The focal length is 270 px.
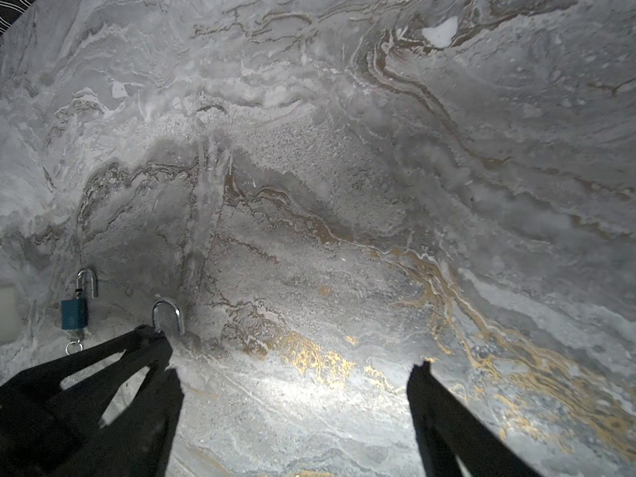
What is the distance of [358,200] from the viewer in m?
0.204

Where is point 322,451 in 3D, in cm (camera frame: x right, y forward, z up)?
(0.2, 20.9, -15.3)

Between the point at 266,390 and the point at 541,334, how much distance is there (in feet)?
0.642

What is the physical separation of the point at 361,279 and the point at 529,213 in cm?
10.7

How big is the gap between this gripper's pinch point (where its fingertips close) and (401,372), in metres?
0.123

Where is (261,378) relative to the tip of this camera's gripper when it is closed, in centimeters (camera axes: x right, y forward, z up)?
(-4.0, 13.5, -6.5)

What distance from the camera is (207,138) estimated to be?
256 mm

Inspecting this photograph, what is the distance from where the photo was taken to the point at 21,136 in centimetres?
39.5

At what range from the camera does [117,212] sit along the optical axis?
0.993ft

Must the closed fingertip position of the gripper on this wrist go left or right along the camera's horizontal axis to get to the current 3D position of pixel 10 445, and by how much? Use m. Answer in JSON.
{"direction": "left", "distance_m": 0.146}

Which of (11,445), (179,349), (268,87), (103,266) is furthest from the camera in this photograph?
(103,266)

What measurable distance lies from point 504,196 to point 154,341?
10.46 inches

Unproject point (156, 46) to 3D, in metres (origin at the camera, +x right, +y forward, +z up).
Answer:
(-0.185, 0.285, 0.206)

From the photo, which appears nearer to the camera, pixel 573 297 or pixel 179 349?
pixel 573 297

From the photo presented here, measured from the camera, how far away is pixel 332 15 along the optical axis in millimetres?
213

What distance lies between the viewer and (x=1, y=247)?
1.346 ft

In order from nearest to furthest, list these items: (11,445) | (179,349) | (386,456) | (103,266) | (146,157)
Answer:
(11,445) → (386,456) → (179,349) → (146,157) → (103,266)

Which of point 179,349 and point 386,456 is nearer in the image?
point 386,456

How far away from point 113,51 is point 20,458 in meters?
0.397

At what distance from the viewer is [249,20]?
24.1cm

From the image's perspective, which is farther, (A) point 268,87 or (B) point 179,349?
(B) point 179,349

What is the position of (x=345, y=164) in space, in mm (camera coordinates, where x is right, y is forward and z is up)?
(20, 207, 54)

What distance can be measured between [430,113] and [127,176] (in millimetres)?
324

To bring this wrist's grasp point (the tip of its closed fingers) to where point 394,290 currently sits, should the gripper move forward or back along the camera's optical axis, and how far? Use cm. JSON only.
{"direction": "forward", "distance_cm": 9.9}

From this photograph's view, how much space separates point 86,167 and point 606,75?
19.54 inches

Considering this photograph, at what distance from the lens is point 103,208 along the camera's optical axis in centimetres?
31.2

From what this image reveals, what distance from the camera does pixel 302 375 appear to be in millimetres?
216
